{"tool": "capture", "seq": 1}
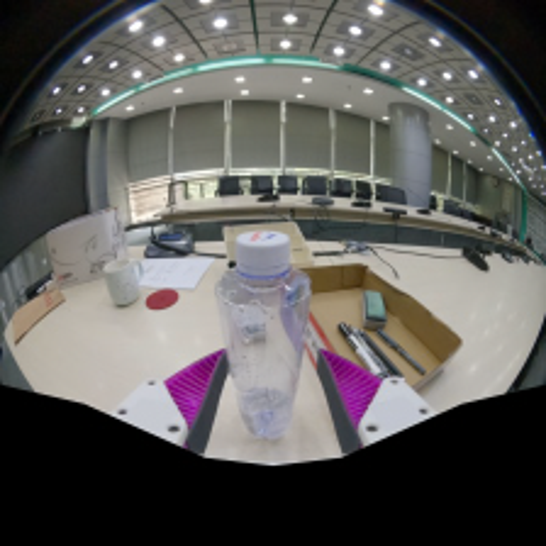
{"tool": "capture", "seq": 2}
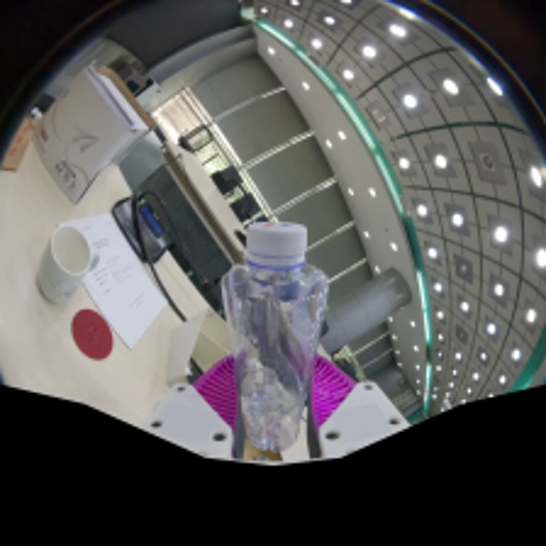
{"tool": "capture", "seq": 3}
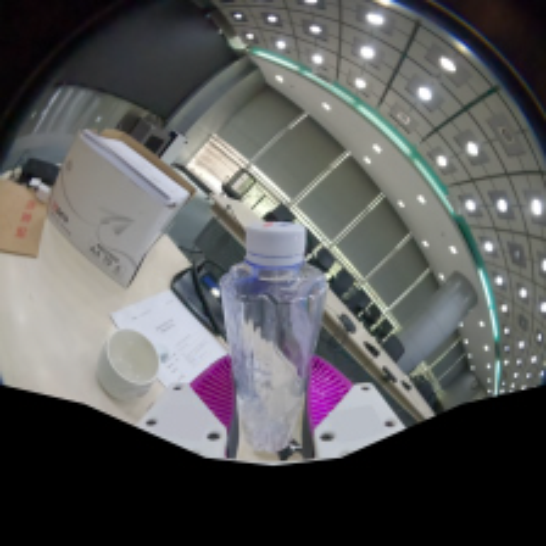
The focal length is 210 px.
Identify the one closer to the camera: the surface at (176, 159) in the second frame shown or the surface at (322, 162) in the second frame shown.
The surface at (176, 159) in the second frame shown.
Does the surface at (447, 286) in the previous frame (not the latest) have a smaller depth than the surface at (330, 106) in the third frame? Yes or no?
Yes.
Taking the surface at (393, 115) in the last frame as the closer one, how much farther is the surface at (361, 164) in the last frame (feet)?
7.9 ft.
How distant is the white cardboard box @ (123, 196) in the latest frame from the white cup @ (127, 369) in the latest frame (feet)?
0.9 ft.
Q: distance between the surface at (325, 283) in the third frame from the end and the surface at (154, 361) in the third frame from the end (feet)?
1.3 ft.
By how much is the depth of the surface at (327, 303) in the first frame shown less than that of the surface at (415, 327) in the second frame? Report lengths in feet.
13.3 ft.
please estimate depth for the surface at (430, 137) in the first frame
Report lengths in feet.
9.7 ft.
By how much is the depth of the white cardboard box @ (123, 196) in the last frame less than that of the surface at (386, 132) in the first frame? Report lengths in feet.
14.8 ft.
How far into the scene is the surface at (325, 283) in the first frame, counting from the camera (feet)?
1.7 ft.
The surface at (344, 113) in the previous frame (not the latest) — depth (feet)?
8.6 ft.
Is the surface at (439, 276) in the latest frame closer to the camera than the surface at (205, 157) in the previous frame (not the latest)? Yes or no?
No.
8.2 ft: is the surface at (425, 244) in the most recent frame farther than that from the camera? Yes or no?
Yes.
